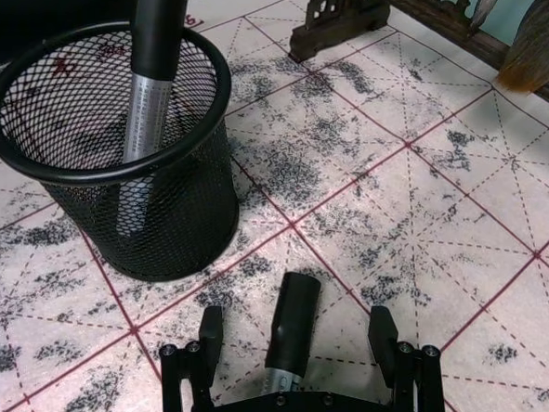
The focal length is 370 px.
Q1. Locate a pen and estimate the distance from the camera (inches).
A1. (153, 81), 6in

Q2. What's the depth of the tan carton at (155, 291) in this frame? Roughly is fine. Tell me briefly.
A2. I don't see any tan carton in this image.

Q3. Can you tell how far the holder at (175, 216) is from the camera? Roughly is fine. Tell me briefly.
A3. Seen from the camera, the holder at (175, 216) lies at a depth of 6in.

